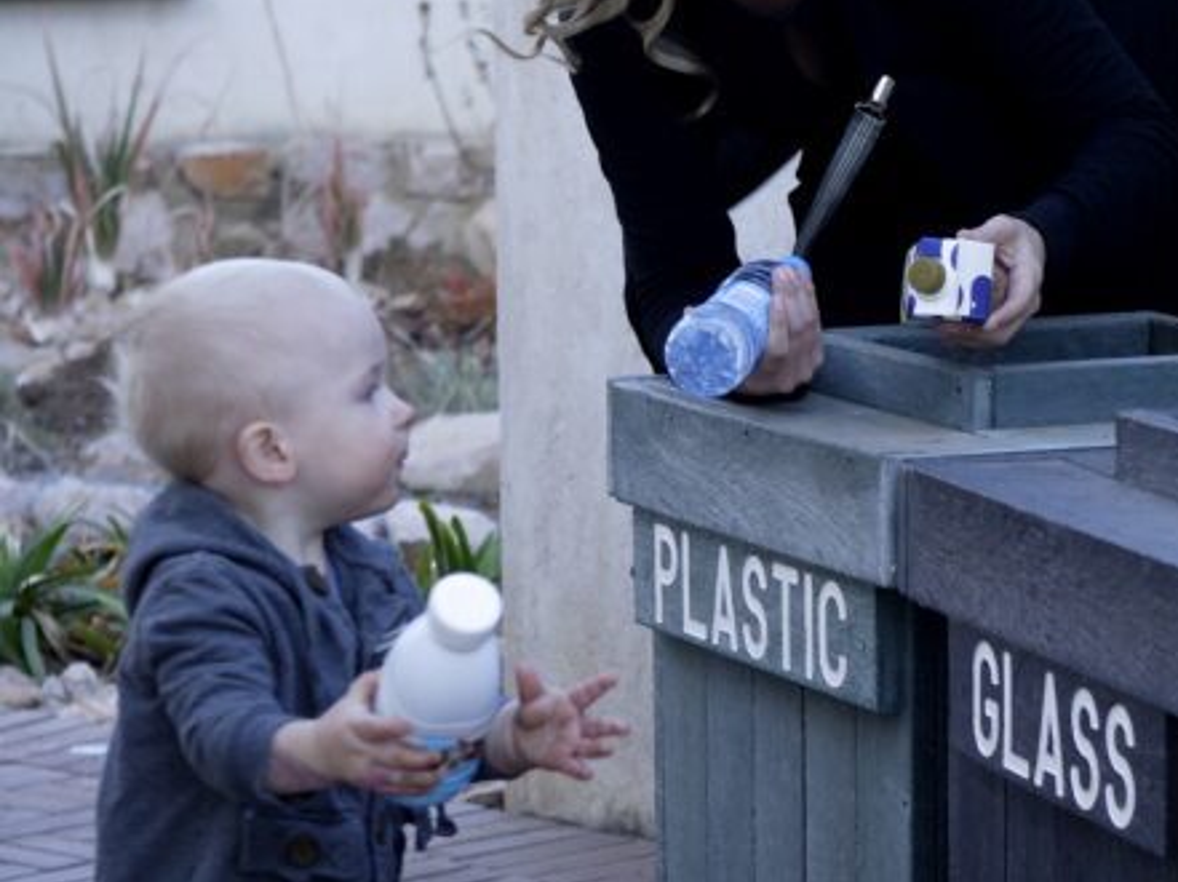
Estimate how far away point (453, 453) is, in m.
9.531
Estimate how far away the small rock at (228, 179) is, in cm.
1124.2
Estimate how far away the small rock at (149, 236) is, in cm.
1118.0
